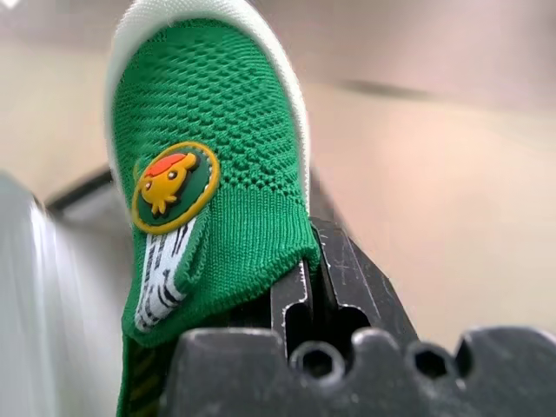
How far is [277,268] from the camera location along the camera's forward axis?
0.214ft

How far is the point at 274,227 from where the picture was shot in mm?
73

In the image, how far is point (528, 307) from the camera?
0.534 feet

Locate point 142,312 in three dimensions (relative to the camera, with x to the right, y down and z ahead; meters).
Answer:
(-0.027, 0.022, 0.071)

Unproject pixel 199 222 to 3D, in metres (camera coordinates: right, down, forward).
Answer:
(-0.016, 0.003, 0.073)

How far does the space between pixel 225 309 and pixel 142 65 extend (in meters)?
0.076

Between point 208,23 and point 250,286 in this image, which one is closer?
point 250,286

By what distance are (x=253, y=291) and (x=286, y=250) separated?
11 millimetres

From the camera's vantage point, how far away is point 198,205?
0.075m

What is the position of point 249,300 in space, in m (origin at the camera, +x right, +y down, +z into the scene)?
(-0.004, 0.017, 0.063)

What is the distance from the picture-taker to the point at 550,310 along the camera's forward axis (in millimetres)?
161

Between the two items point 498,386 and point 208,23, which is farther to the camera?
point 208,23

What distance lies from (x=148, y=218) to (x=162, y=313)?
0.87 inches

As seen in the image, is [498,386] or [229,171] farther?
[229,171]

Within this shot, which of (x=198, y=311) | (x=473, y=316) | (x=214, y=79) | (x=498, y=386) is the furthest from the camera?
(x=473, y=316)

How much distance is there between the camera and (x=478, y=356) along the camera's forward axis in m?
0.047

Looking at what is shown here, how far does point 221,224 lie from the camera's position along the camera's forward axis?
0.242 feet

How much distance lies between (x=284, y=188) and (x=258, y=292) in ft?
0.092

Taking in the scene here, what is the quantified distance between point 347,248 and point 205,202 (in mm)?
33

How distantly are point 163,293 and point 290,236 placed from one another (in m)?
0.028

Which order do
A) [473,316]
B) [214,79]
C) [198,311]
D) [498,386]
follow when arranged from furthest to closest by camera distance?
[473,316], [214,79], [198,311], [498,386]

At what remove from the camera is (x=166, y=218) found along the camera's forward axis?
7.6cm

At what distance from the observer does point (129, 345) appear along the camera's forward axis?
76 mm
